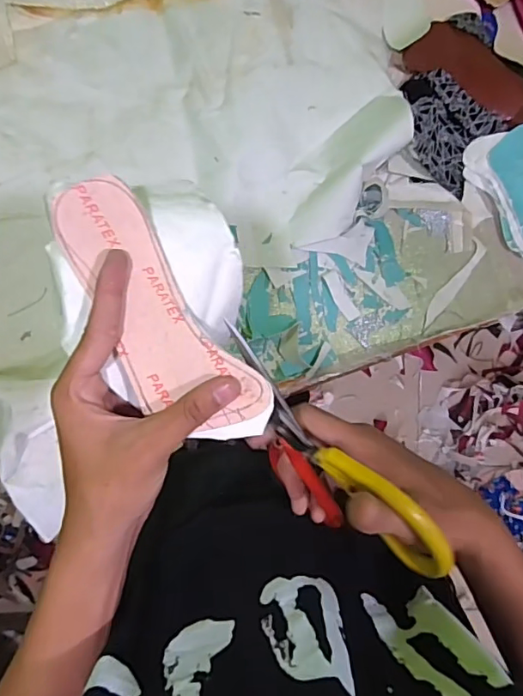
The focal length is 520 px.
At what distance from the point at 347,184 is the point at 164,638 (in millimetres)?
538

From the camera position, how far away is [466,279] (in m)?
0.713

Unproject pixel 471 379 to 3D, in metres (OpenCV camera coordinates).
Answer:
(0.624, 0.093, 1.511)

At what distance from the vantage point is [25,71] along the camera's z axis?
0.651m

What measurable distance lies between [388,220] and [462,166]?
0.134m

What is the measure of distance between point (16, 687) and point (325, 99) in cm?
68.2

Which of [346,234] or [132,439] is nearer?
[132,439]

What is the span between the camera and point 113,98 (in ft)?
2.176

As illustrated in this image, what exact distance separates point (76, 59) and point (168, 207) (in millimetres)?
479

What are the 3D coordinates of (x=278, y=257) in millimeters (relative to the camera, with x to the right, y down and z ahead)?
(23, -119, 674)

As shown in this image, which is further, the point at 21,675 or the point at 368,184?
the point at 368,184

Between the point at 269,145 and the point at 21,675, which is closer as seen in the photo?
the point at 21,675

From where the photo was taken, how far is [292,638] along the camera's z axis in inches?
10.58

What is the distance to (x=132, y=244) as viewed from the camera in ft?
0.992

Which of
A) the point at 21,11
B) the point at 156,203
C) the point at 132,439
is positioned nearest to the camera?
the point at 132,439

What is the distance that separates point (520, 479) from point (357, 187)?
1.243 metres

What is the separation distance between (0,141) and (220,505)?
520 millimetres

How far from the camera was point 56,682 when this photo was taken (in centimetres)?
30.1

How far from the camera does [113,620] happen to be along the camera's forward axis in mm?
324

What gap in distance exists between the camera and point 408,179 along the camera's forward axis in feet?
2.276

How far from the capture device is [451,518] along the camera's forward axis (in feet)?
1.060

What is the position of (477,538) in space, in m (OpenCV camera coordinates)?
(0.138, 0.122, 0.328)

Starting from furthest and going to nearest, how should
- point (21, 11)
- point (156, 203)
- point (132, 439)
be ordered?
point (21, 11), point (156, 203), point (132, 439)
